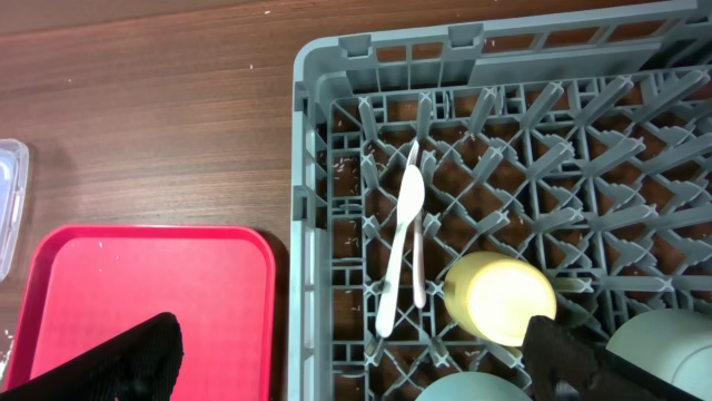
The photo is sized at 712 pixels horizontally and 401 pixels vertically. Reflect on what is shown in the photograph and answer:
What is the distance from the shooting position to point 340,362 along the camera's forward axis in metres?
0.338

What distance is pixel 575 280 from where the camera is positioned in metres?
0.315

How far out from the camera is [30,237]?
0.439 meters

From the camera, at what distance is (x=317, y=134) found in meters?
0.353

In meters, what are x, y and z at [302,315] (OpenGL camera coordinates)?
(-0.038, -0.089, -0.275)

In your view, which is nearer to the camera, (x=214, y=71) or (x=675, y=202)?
(x=675, y=202)

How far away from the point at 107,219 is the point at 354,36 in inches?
14.06

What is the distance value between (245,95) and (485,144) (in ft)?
0.931

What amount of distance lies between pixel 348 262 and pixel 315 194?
0.079m

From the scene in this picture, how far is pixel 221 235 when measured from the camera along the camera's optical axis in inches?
15.58

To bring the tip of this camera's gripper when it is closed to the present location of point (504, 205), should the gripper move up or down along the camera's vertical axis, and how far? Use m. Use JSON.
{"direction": "up", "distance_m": 0.029}

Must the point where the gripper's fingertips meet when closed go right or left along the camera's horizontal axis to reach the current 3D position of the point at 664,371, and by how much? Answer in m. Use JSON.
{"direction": "right", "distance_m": 0.207}

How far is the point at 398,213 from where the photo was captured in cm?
33.0

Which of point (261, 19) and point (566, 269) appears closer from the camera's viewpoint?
point (566, 269)

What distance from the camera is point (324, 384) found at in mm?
323

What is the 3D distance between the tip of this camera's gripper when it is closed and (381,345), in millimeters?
258

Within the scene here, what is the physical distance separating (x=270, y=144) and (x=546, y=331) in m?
0.373

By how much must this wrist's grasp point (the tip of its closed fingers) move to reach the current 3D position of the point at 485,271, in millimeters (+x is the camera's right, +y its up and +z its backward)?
(90, -14, -149)

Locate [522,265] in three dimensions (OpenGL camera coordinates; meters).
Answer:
(0.114, -0.044, -0.241)

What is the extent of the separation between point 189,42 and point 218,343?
0.372 metres

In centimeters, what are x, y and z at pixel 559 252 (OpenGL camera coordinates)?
(19.2, -4.9, -33.3)

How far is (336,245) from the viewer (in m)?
0.372

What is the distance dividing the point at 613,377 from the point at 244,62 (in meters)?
0.469

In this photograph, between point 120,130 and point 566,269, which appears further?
point 120,130

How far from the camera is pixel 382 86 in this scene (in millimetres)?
384
